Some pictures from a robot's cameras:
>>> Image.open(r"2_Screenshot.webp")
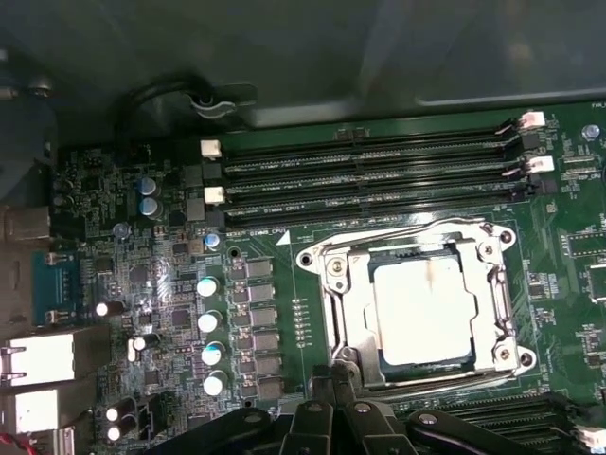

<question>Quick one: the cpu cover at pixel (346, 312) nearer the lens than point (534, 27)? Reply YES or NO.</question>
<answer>NO</answer>
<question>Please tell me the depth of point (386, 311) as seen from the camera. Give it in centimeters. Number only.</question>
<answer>16.1</answer>
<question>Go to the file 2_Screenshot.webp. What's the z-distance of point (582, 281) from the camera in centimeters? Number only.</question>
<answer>17.4</answer>
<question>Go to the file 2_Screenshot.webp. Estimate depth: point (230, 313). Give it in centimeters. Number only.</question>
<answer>16.6</answer>
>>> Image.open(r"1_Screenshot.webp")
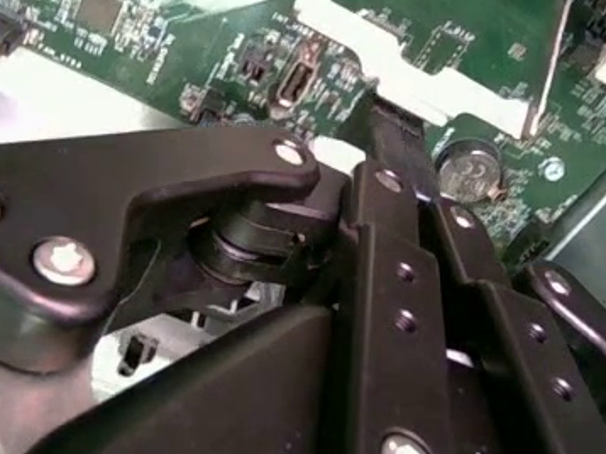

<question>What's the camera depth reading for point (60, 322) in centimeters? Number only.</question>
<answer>6.9</answer>
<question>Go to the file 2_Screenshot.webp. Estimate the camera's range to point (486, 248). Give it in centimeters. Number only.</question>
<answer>16.9</answer>
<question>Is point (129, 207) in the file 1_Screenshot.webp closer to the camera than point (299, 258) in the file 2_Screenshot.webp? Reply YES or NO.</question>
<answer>YES</answer>
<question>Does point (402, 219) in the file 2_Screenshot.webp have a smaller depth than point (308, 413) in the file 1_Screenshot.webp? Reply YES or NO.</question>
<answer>NO</answer>
